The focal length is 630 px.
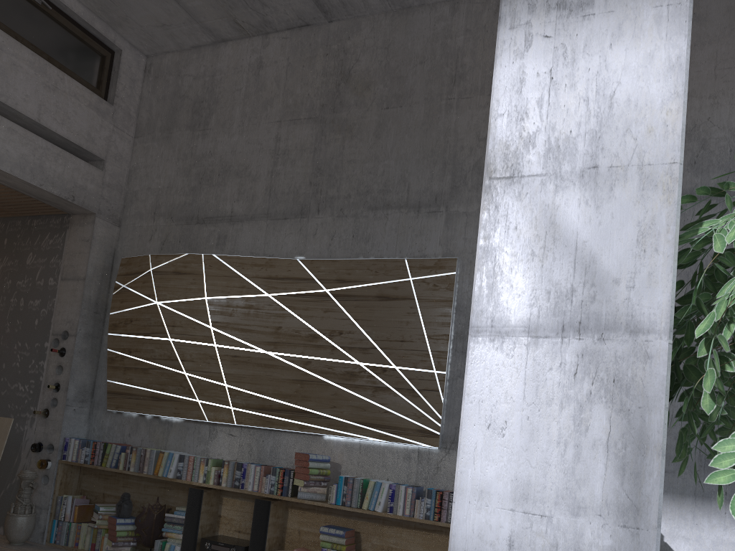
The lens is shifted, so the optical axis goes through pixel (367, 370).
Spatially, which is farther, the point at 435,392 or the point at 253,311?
the point at 253,311

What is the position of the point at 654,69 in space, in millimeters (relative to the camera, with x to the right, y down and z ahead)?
(597, -624, 1307)

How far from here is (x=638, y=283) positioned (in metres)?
1.26

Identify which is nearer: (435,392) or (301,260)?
(435,392)

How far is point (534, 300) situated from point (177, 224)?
5.57m

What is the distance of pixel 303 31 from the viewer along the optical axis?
5975 mm

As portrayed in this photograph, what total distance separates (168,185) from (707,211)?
19.1 ft

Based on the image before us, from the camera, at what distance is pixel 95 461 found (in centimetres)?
589

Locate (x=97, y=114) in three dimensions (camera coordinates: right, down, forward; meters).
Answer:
(-2.67, -2.53, 6.23)

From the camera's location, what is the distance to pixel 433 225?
16.9 ft

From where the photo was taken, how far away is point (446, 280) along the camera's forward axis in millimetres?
5023

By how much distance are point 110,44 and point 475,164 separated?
406 centimetres

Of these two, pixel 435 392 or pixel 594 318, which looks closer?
pixel 594 318

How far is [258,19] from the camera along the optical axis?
593 centimetres

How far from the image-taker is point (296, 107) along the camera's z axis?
5.88 meters

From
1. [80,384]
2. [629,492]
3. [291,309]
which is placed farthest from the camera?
[80,384]

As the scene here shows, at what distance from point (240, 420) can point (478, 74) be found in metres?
3.55

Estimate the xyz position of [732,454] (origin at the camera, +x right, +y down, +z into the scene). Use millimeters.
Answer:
(685, 158, 1181)

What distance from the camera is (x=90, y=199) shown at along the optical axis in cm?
621

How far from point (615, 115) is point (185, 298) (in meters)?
4.88

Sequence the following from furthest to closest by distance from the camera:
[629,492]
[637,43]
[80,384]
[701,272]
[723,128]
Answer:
1. [80,384]
2. [723,128]
3. [701,272]
4. [637,43]
5. [629,492]

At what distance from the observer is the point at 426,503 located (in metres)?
4.57

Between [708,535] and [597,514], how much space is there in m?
3.45
